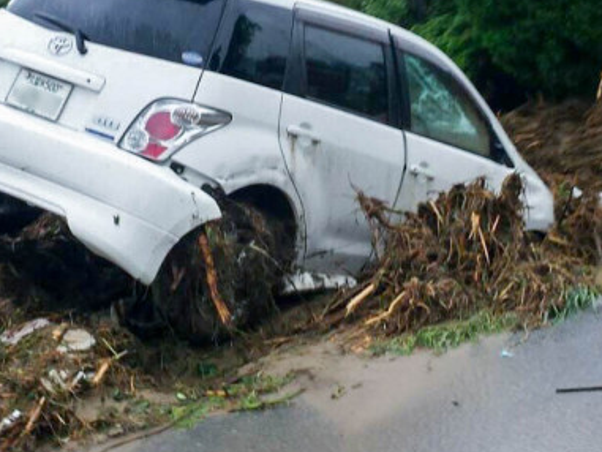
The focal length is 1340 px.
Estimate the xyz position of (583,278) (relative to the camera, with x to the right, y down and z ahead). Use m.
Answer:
(1.65, 0.31, 8.08)

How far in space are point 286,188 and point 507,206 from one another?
1.67 m

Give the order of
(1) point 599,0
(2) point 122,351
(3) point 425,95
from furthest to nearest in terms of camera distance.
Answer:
(1) point 599,0, (3) point 425,95, (2) point 122,351

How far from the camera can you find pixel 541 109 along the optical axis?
42.7 ft

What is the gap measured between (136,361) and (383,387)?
129cm

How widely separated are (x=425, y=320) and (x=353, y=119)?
123cm

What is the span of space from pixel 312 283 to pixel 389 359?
872 millimetres

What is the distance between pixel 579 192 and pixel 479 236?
1.61 m

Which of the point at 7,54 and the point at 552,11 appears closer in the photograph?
the point at 7,54

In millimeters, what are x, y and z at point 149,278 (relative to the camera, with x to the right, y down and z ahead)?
(-744, 261, 6545)

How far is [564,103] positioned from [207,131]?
690cm

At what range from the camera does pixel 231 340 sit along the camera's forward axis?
741cm

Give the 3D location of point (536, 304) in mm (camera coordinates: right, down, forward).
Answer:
(1308, 433, 7657)

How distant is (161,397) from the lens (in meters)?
6.57

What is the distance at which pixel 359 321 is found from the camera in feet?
25.2

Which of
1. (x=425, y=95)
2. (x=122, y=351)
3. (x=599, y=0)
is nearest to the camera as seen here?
(x=122, y=351)

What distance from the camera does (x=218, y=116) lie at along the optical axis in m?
6.95

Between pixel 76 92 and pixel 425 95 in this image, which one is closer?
pixel 76 92

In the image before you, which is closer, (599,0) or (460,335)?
(460,335)

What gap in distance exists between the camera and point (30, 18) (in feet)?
24.0

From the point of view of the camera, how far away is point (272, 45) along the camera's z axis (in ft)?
24.2

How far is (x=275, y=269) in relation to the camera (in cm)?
739

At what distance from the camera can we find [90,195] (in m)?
6.62
